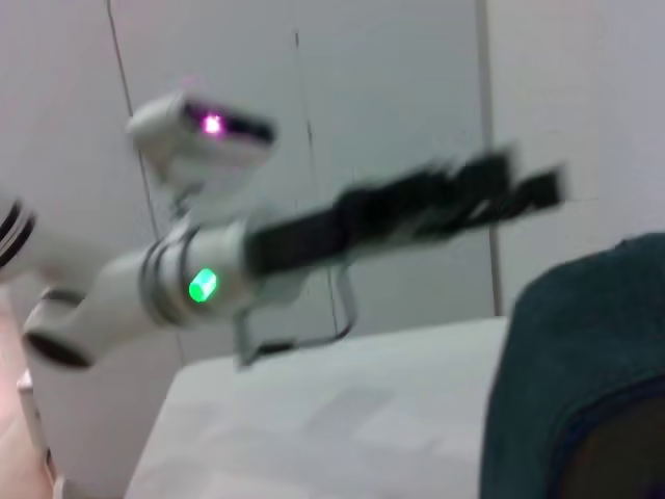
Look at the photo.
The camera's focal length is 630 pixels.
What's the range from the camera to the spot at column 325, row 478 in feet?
I'd say 1.5 feet.
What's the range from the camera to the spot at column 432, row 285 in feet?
I'd say 4.5 feet.
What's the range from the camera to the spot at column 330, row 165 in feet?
I'd say 4.2 feet.
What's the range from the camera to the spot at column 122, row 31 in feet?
I'd say 4.0 feet.
